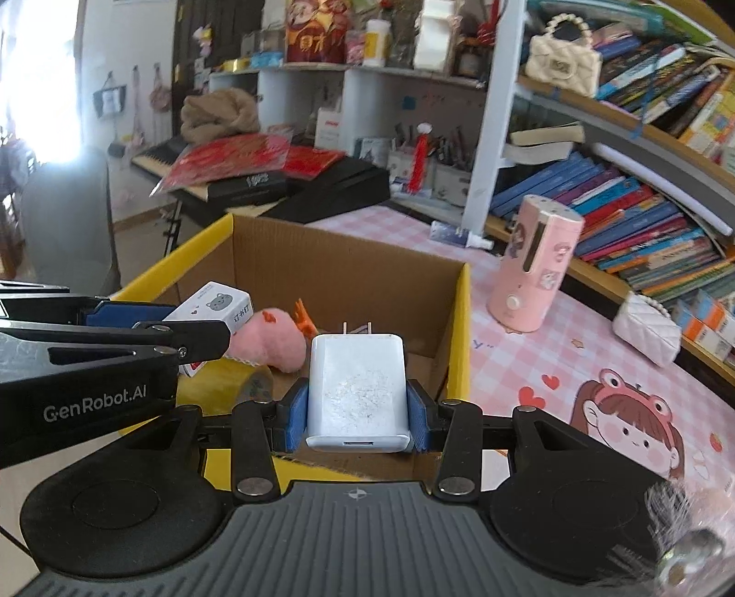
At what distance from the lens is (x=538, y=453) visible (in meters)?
0.06

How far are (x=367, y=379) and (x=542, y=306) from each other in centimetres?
34.2

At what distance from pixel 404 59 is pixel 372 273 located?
0.65m

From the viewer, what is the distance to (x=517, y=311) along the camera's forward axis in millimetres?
393

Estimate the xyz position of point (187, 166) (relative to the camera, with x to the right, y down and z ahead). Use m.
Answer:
(-0.428, -0.353, 0.745)

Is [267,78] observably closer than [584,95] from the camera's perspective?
No

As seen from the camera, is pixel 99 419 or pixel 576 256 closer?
pixel 99 419

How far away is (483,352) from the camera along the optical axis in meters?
0.37

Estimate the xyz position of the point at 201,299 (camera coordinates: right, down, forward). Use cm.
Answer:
(-8.3, -0.3, 17.2)

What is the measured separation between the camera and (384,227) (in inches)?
24.38

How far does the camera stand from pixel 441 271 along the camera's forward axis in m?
0.29

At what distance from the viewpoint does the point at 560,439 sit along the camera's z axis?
7.1 centimetres

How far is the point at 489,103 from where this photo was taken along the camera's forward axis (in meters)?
0.47

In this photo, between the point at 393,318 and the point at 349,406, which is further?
the point at 393,318

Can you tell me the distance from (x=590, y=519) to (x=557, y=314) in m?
0.49

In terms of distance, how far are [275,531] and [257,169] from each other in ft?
2.42

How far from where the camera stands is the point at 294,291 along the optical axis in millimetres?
349

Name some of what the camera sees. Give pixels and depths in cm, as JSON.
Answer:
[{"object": "staple box", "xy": [216, 310], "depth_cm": 16.6}, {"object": "white plastic wall charger", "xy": [357, 390], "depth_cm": 12.7}, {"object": "pink plush pig", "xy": [269, 342], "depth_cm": 29.0}, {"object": "white quilted pouch", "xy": [648, 329], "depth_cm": 36.6}, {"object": "shiny gold tape roll", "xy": [238, 384], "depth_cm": 20.0}]
